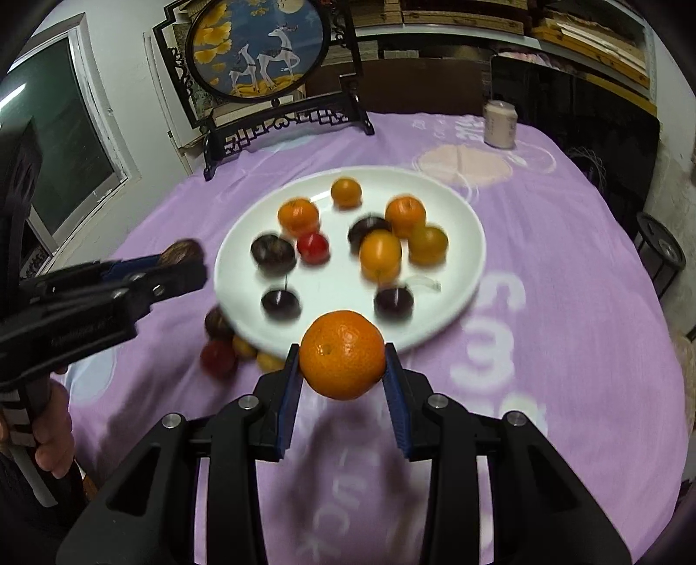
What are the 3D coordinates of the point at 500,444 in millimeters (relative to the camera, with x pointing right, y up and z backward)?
(48, -49, -61)

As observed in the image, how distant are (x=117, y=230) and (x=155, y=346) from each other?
1.212 meters

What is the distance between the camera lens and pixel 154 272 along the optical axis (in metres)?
0.112

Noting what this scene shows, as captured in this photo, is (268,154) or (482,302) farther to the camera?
(268,154)

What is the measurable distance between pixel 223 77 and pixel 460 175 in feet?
1.698

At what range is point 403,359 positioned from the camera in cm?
18.8

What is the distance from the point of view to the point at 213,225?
0.351m

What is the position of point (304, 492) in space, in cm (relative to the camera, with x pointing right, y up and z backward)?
(-2.6, -13.6, -13.4)

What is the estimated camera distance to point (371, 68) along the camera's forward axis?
90.1 cm

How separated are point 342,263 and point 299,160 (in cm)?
31.1

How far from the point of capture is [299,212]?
0.885 ft

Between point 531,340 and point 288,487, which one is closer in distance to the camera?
point 288,487

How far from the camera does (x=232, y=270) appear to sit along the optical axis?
0.249 m

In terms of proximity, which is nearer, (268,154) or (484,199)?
(484,199)

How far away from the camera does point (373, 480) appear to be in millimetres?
135

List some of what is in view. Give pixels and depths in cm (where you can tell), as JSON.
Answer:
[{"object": "can", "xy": [499, 124], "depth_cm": 36.7}, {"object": "framed deer screen", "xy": [260, 46]}, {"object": "orange mandarin", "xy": [342, 354], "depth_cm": 10.0}, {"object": "small red fruit", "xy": [312, 247], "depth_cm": 24.1}, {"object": "purple tablecloth", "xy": [565, 270], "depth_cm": 20.2}]

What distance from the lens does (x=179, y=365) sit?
20.9cm
